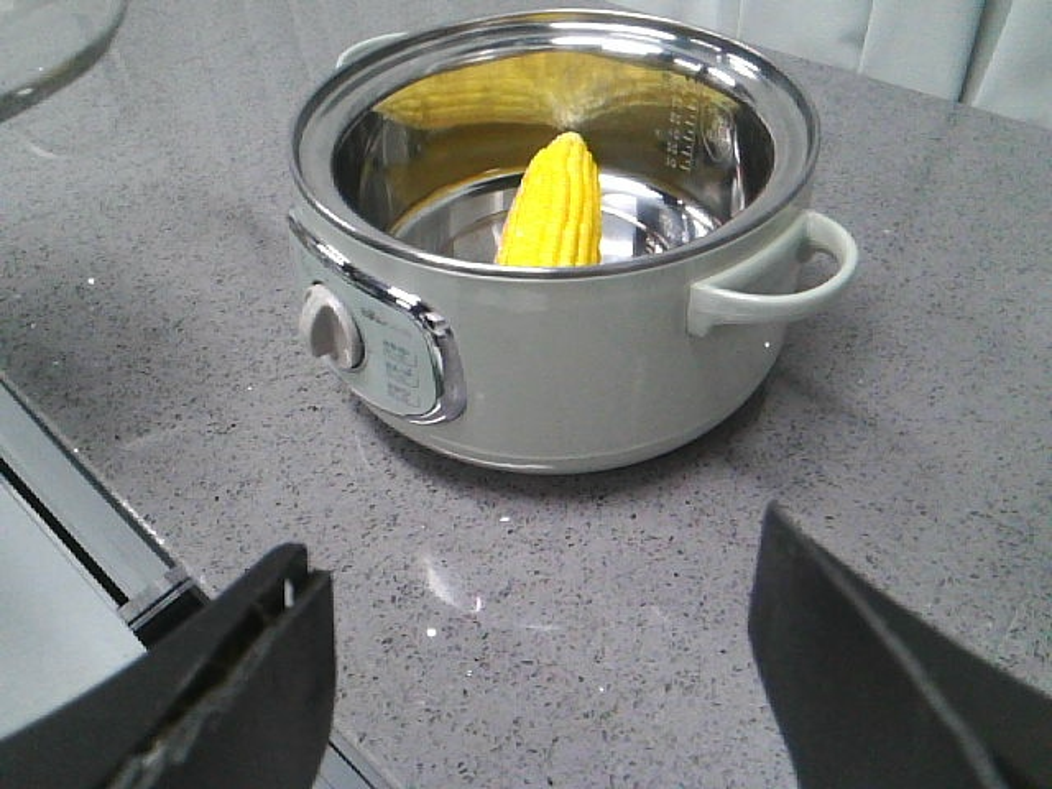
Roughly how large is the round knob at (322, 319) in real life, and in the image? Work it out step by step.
Real size ≈ 3.8 cm
Opposite edges: (308, 290), (348, 369)
Size in pixels = sqrt((348 - 308)^2 + (369 - 290)^2) = 89 px
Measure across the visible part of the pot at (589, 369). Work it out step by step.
Real size ≈ 22.4 cm
Opposite edges: (298, 271), (815, 212)
Size in pixels = sqrt((815 - 298)^2 + (271 - 212)^2) = 520 px
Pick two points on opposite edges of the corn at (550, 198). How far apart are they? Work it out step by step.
Real size ≈ 4.3 cm
Opposite edges: (516, 197), (599, 201)
Size in pixels = sqrt((599 - 516)^2 + (201 - 197)^2) = 83 px
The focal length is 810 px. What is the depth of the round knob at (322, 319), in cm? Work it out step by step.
Depth = focal length * real size / size in pixels = 810 * 3.8 / 89 = 34.6 cm
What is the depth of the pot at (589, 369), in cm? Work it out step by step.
Depth = focal length * real size / size in pixels = 810 * 22.4 / 520 = 34.9 cm
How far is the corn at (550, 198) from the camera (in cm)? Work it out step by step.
Depth = focal length * real size / size in pixels = 810 * 4.3 / 83 = 42.0 cm
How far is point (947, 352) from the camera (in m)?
0.452
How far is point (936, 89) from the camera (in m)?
0.655
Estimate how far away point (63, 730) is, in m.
0.071
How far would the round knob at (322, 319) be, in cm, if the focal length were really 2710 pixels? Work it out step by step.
Depth = focal length * real size / size in pixels = 2710 * 3.8 / 89 = 115.7 cm
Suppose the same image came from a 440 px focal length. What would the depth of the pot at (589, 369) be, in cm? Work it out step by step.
Depth = focal length * real size / size in pixels = 440 * 22.4 / 520 = 19.0 cm
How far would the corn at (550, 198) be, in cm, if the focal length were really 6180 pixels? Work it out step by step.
Depth = focal length * real size / size in pixels = 6180 * 4.3 / 83 = 320.2 cm
